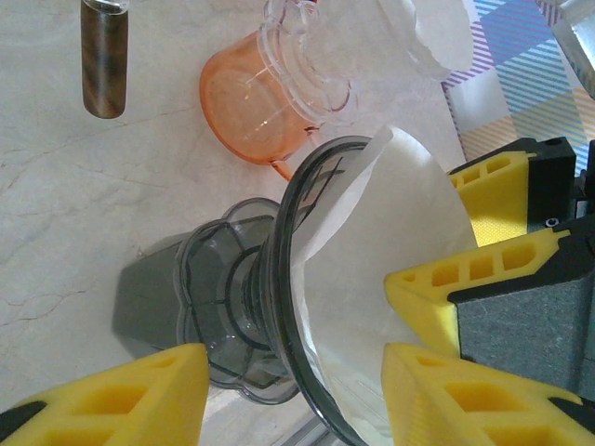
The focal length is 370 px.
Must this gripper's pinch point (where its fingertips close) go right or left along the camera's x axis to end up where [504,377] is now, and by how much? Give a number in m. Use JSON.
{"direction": "right", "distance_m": 0.040}

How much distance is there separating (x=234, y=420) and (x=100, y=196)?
0.584ft

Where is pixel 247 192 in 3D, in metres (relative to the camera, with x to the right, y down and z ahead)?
(-0.037, -0.027, 0.307)

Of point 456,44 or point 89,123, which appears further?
point 89,123

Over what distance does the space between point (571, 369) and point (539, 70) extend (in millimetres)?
644

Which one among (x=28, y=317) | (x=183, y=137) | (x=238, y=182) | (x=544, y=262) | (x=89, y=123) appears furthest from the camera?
(x=238, y=182)

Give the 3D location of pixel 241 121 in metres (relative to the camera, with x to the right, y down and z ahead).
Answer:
(-0.040, -0.082, 0.289)

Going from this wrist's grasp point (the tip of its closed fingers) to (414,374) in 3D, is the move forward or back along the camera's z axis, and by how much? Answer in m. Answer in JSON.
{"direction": "back", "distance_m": 0.021}

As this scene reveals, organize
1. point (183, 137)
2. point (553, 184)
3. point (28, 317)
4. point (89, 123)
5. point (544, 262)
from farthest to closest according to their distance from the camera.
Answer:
1. point (183, 137)
2. point (89, 123)
3. point (28, 317)
4. point (553, 184)
5. point (544, 262)

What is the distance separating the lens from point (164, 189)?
25.8cm

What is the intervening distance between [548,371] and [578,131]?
2.023 ft

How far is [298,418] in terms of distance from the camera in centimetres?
29.3

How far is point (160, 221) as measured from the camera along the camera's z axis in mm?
252

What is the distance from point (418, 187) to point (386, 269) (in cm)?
3.3

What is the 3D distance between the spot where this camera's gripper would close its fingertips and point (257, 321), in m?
0.07

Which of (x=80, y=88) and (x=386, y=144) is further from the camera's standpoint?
(x=80, y=88)

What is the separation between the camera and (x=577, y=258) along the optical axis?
0.327 feet

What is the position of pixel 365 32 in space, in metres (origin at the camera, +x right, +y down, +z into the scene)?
(0.038, -0.098, 0.185)

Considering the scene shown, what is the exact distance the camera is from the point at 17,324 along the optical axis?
188mm

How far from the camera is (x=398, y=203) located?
5.16 inches

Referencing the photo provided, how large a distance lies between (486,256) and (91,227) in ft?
0.70

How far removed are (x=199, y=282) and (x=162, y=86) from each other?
185mm

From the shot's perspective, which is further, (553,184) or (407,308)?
(553,184)

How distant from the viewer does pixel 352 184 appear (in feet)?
0.37

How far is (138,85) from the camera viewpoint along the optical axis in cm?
26.1

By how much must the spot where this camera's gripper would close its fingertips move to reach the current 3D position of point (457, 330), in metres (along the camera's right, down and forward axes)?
(0.052, -0.001, 0.024)

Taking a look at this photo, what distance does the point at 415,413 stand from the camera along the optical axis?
0.07m
